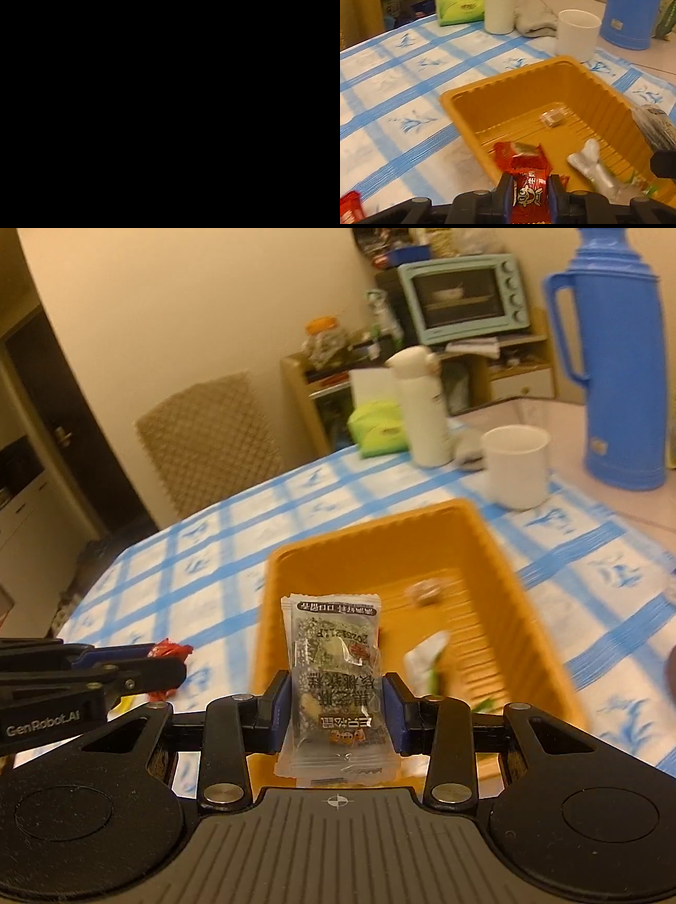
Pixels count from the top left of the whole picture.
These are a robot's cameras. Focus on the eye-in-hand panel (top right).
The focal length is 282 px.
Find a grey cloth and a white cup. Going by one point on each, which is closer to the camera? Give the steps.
Grey cloth: at (535, 18), depth ≈ 61.6 cm
White cup: at (577, 34), depth ≈ 49.5 cm
Comparison: 49.5 < 61.6
Closer to the camera: white cup
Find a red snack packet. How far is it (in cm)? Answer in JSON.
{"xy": [528, 200], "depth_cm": 14.0}
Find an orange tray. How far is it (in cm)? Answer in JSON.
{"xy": [464, 99], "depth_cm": 34.9}
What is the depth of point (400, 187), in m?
0.306
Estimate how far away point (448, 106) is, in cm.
32.1
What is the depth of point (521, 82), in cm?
39.4
